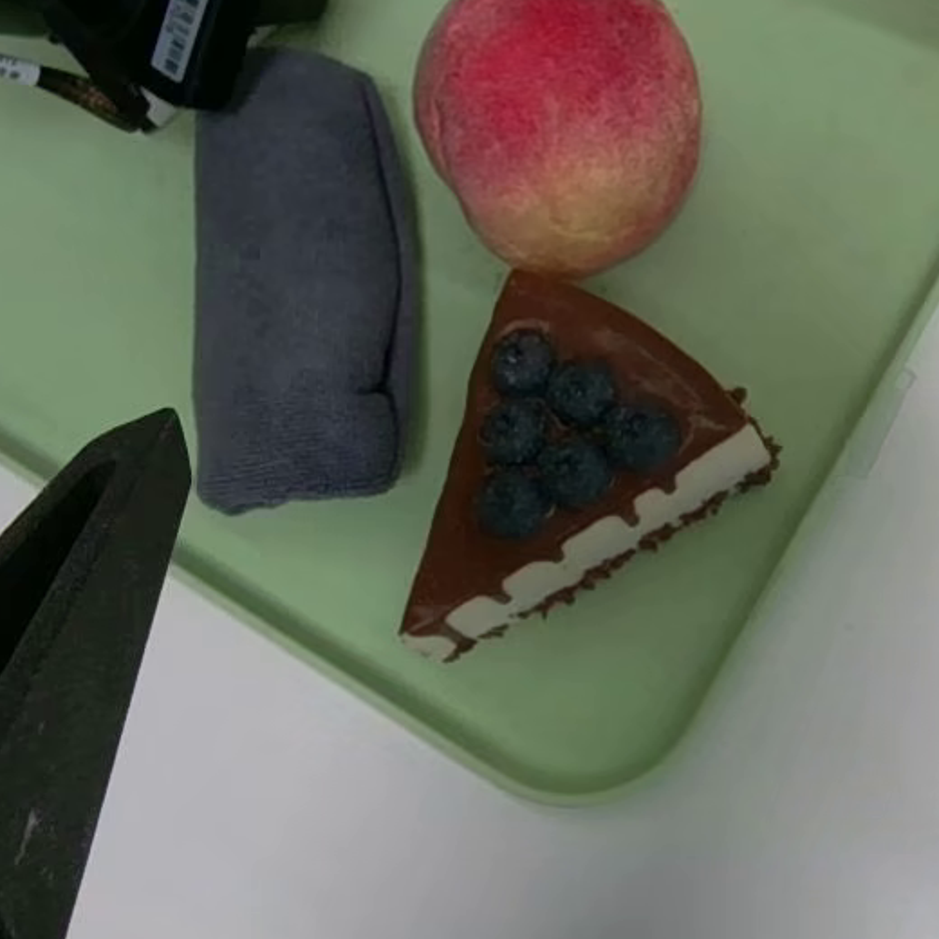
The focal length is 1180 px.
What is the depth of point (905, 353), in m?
0.293
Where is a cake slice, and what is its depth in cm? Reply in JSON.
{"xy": [613, 446], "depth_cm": 25.6}
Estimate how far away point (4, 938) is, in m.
0.078
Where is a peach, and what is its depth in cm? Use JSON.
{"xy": [557, 71], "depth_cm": 25.9}
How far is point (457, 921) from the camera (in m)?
0.288
